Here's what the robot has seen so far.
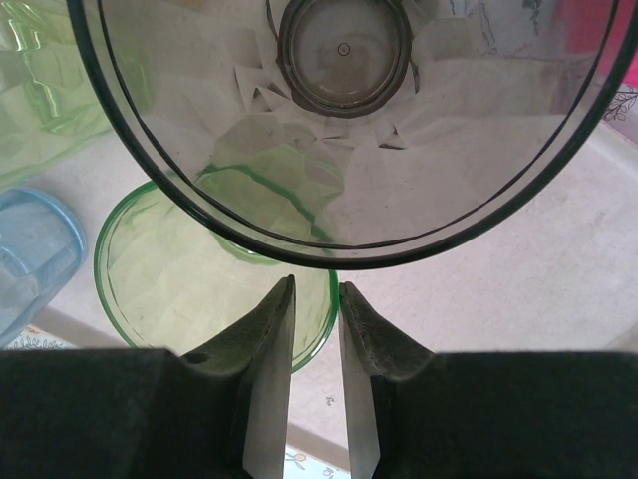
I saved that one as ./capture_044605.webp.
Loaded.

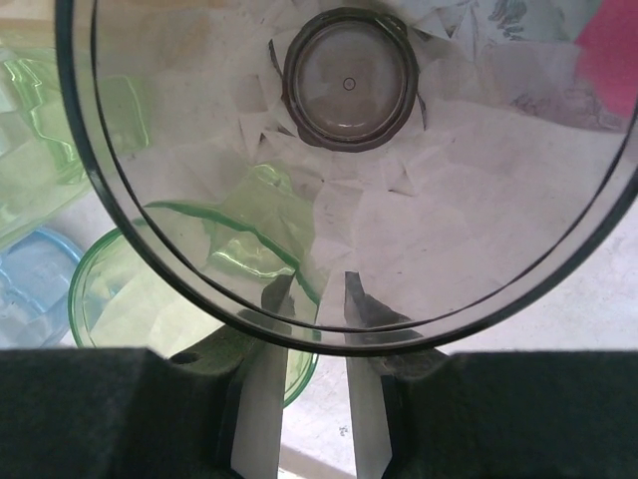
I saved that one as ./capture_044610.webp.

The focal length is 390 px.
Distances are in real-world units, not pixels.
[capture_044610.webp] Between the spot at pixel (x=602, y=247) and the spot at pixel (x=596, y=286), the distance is 2 cm.
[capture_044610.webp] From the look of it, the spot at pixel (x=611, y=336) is 22 cm from the camera.
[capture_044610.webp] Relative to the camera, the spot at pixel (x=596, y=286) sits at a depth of 21 cm.
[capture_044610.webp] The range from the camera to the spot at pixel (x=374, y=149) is 19 cm.
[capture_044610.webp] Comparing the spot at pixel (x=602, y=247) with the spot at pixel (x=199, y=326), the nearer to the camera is the spot at pixel (x=199, y=326).
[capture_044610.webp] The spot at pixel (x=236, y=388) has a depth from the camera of 6 cm.
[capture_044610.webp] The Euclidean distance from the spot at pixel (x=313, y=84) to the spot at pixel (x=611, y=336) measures 22 cm.
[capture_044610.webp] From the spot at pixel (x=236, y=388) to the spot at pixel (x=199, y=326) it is 11 cm.
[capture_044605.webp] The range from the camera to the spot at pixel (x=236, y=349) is 8 cm.
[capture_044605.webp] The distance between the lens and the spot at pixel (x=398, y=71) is 18 cm.
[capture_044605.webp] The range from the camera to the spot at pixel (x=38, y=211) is 21 cm.
